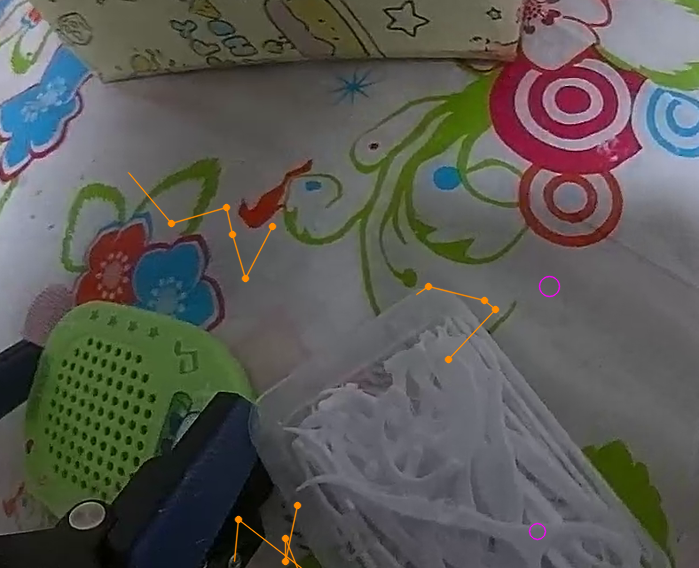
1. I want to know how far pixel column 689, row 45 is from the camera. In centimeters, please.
15.0
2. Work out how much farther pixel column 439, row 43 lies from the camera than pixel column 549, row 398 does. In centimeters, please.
3.9
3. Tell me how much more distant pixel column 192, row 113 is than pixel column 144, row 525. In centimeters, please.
12.4
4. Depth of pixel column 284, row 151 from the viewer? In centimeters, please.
18.0
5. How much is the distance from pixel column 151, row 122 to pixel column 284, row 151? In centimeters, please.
7.1
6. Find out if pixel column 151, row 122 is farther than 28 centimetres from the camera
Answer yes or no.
no
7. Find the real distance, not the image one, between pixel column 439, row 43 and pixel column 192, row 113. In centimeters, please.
10.1
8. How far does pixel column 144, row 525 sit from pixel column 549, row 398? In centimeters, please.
9.4
